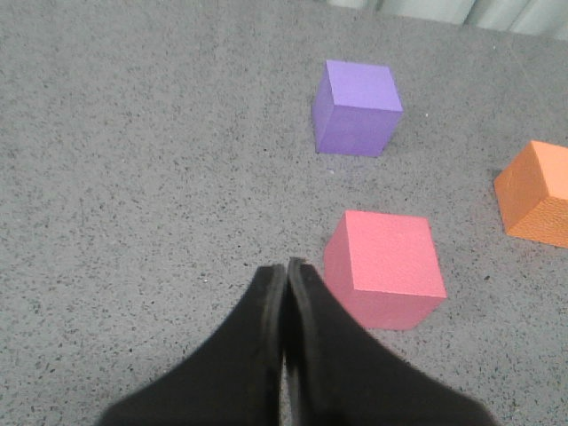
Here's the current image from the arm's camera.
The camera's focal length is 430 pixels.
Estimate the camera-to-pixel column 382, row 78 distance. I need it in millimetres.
393 millimeters

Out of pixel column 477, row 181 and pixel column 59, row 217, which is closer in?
Pixel column 59, row 217

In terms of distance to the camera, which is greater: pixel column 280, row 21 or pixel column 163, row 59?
Pixel column 280, row 21

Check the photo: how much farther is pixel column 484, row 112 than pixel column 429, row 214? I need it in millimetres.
105 millimeters

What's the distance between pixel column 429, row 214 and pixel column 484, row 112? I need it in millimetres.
178 millimeters

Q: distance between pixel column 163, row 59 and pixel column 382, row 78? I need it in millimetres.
221 millimeters

